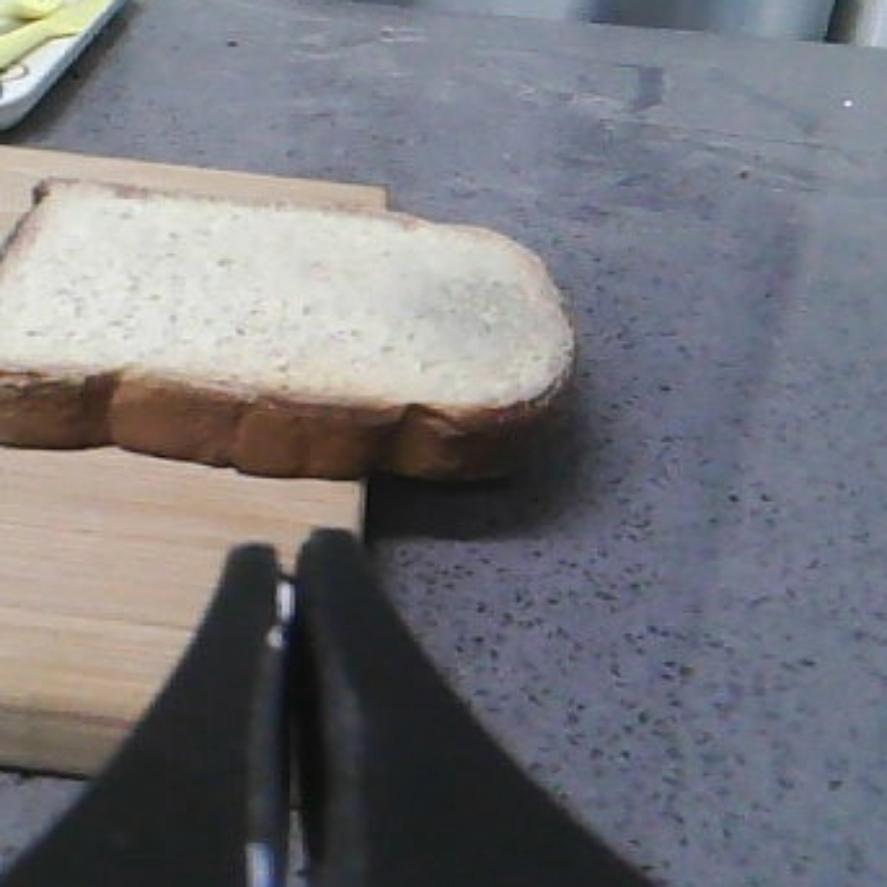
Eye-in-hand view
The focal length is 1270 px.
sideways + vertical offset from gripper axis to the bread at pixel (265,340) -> 8 mm left / 37 mm down
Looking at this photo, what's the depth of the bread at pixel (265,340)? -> 276 mm
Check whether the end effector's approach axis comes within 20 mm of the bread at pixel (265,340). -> no
